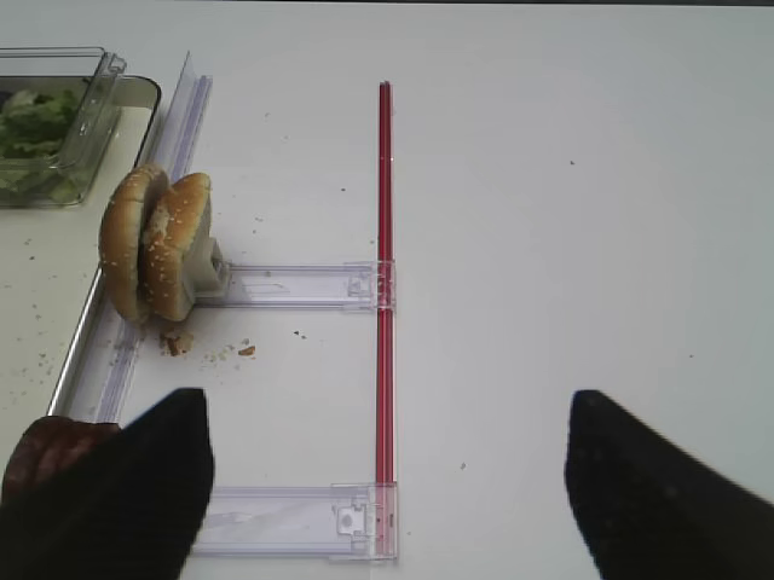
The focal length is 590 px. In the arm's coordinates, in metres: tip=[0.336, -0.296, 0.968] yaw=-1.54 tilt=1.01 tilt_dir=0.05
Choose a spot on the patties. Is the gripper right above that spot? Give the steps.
Patties: pixel (48, 453)
Spot straight below the gripper: below the picture
Offset right in the picture: about -0.156 m
Offset up in the picture: about 0.047 m
Picture right, in the arm's axes = (cos(yaw), sin(yaw)) = (cos(-1.54), sin(-1.54)) = (0.031, -1.000)
Picture up, in the arm's axes = (-sin(yaw), cos(yaw)) = (1.000, 0.031)
Move = offset right * picture right + offset up * picture up = -0.156 * (0.031, -1.000) + 0.047 * (1.000, 0.031) = (0.042, 0.157) m
Goal = tip + move = (0.336, -0.296) + (0.042, 0.157) = (0.378, -0.139) m
Distance to move = sqrt(0.042^2 + 0.157^2) = 0.163 m
Lined up (within 0.02 m)? 0.163 >= 0.02, so no
